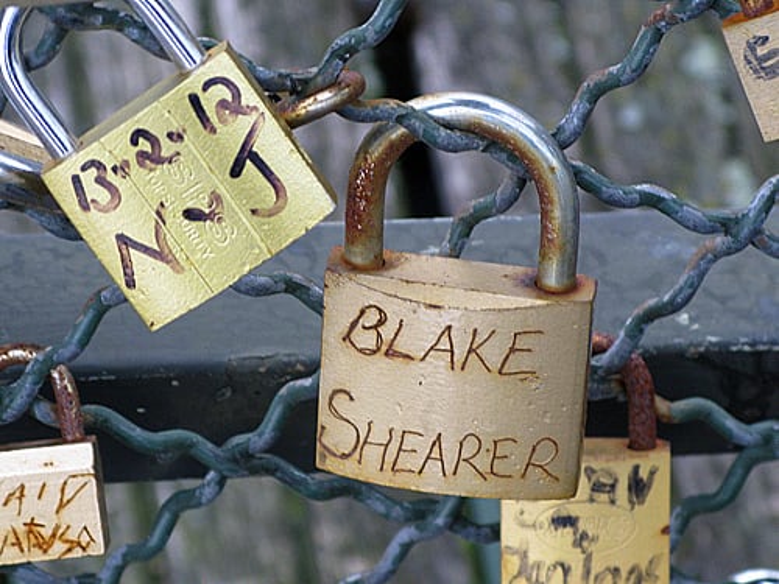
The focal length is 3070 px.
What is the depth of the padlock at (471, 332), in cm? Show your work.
Edge pixels: (456, 92), (456, 495)
Actual size ≈ 7.0 cm
Size in pixels = 495 - 92 = 403 px
Distance from the camera = focal length * actual size / size in pixels = 3070 * 7.0 / 403 = 53.3 cm
